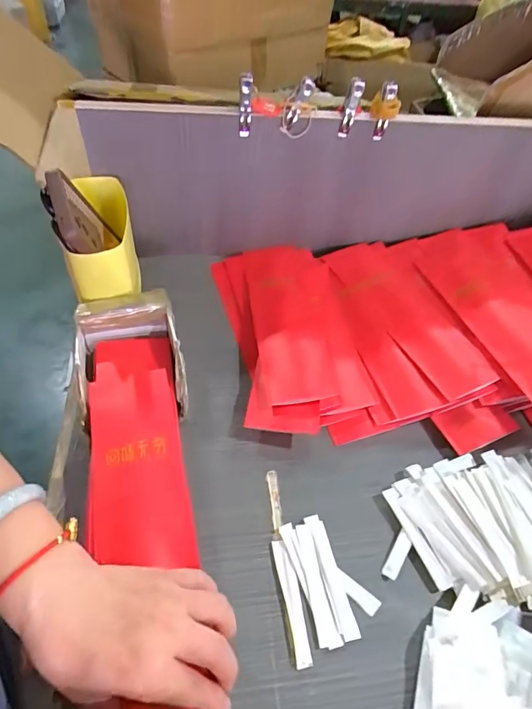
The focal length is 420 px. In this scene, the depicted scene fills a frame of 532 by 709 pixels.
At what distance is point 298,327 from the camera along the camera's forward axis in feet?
1.652

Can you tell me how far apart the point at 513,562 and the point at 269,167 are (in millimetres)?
504

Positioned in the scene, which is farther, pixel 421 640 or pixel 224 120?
pixel 224 120

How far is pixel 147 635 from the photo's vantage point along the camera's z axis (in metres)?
0.245

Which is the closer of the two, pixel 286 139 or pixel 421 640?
pixel 421 640

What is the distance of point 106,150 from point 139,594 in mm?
512

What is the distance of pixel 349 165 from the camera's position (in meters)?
0.553

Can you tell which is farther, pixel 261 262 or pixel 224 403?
pixel 261 262

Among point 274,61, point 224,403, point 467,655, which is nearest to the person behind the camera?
point 467,655

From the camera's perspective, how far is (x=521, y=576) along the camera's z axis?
1.130 ft

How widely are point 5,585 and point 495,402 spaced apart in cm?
46.3

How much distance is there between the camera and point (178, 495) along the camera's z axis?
1.305ft

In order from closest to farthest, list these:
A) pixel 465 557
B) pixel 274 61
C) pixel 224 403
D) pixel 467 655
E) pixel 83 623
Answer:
pixel 83 623
pixel 467 655
pixel 465 557
pixel 224 403
pixel 274 61

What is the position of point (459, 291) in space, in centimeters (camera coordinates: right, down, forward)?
(24.2, -7.8, 53.0)

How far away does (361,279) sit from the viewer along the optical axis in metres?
0.576

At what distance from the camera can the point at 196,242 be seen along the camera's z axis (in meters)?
0.689

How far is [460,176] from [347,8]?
1.763m

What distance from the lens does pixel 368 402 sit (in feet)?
1.518

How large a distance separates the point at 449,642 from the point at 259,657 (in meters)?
0.145

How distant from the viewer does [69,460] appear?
42.6cm

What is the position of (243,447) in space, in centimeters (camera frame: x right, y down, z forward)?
(-2.3, 9.5, 43.4)

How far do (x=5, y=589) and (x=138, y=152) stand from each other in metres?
0.492

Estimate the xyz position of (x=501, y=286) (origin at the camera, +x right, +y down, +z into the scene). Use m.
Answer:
(0.297, -0.086, 0.535)
